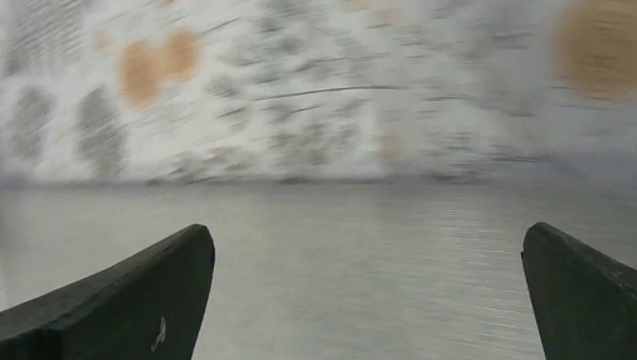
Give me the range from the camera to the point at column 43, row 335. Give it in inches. I'd estimate 3.2 inches.
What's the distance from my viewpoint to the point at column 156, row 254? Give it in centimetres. 12.1 centimetres, roughly.
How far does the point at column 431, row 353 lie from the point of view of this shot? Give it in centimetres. The camera is 23.3 centimetres from the point at column 431, row 353.
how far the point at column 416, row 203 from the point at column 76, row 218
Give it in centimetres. ~27.2 centimetres
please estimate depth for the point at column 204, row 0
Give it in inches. Somewhere near 11.5 inches.
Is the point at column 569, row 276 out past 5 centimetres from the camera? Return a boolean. True
